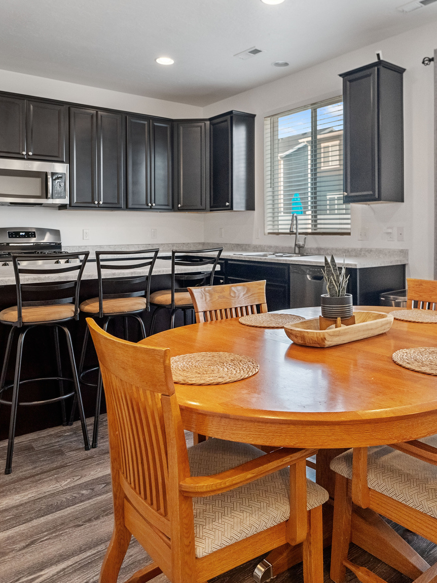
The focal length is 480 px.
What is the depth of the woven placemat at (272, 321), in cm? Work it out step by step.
Opposite edges: (239, 318), (303, 320)
Physical size ~ 27.0 cm
Size in pixels = sqrt((303 - 239)**2 + (320 - 318)**2) = 64 px
Distance = focal length * physical size / size in pixels = 480 * 27.0 / 64 = 202.5 cm
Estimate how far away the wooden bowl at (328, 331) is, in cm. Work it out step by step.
Opposite edges: (287, 336), (393, 319)
Physical size ~ 37.3 cm
Size in pixels = sqrt((393 - 287)**2 + (336 - 319)**2) = 107 px
Distance = focal length * physical size / size in pixels = 480 * 37.3 / 107 = 167.3 cm
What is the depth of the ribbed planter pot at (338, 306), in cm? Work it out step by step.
Opposite edges: (320, 305), (353, 305)
Physical size ~ 11.8 cm
Size in pixels = 353 - 320 = 33 px
Distance = focal length * physical size / size in pixels = 480 * 11.8 / 33 = 171.6 cm
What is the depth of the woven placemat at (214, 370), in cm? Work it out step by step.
Opposite edges: (170, 368), (258, 368)
Physical size ~ 25.0 cm
Size in pixels = 258 - 170 = 88 px
Distance = focal length * physical size / size in pixels = 480 * 25.0 / 88 = 136.4 cm
